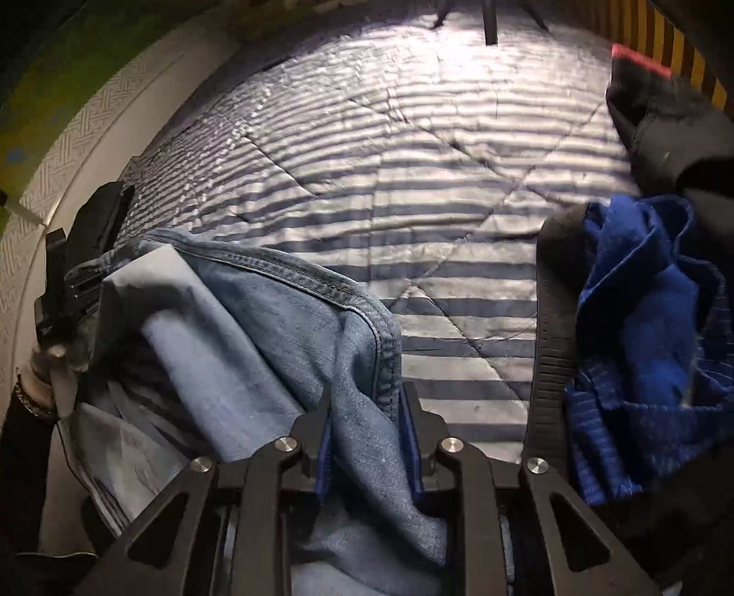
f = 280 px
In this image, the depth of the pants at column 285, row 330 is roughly 14.6 cm.
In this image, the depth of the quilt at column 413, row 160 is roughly 18.7 cm.
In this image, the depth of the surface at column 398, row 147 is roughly 19.6 cm.
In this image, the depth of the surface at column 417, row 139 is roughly 19.2 cm.
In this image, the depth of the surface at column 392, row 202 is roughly 18.2 cm.
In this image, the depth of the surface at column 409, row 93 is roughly 21.6 cm.
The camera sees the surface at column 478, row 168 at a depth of 16.6 cm.
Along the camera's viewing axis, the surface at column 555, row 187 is 14.3 cm out.
